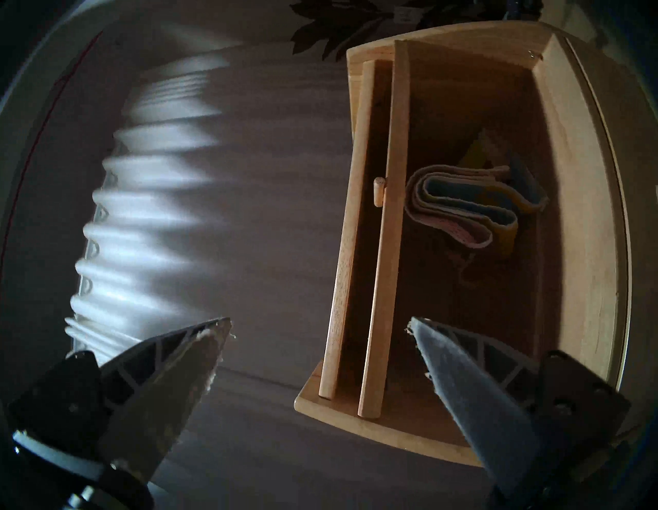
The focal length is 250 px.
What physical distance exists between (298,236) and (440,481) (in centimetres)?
119.4

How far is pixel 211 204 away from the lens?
128.4 cm

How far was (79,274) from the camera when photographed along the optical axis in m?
1.413

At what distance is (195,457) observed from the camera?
3.382ft

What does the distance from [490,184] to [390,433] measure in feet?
0.924

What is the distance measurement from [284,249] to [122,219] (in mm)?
1127

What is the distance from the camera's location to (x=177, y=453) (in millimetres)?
1052

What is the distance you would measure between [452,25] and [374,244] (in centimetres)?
25.5

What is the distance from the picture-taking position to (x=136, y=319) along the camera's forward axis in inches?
49.55

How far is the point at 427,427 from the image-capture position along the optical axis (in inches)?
6.94

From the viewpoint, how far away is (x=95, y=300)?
4.435 ft

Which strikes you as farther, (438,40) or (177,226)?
(177,226)

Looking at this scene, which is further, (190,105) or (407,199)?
(190,105)

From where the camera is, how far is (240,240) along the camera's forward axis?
1214 mm

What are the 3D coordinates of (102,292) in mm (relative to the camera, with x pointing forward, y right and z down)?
(1353, -1390, 244)

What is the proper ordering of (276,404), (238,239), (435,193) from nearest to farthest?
1. (435,193)
2. (276,404)
3. (238,239)

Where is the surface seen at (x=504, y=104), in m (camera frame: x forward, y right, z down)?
(0.287, 0.240, -0.200)

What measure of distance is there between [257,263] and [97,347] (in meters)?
1.203

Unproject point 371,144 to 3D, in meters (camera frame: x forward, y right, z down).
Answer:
(0.259, 0.049, -0.116)

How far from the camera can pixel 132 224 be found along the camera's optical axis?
1380mm

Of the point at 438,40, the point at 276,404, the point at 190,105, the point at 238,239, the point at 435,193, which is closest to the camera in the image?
the point at 438,40

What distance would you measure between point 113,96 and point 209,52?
79.8 centimetres
